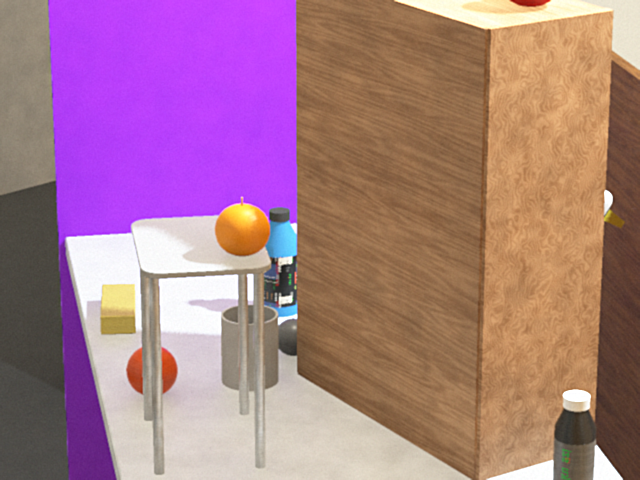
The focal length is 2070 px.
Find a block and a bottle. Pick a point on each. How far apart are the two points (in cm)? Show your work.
Block: at (118, 309), depth: about 290.5 cm
Bottle: at (281, 264), depth: about 292.8 cm
Difference across the image: about 23.7 cm
Depth difference = 292.8 - 290.5 = 2.3 cm
Distance = sqrt(difference across the image^2 + depth difference^2) = sqrt(23.7^2 + 2.3^2) = 23.8 cm
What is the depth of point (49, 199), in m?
6.370
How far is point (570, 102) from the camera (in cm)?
235.6
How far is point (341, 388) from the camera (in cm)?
266.3
